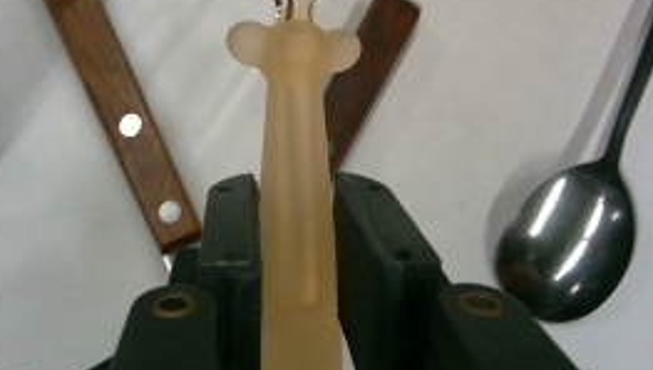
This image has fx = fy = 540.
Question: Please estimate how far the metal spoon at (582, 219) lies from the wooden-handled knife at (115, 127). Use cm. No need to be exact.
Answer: 14

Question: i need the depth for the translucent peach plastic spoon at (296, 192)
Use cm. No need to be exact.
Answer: 8

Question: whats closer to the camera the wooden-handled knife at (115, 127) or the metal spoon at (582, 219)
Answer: wooden-handled knife

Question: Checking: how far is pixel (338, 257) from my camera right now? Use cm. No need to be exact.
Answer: 9

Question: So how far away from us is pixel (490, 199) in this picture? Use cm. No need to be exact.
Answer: 18

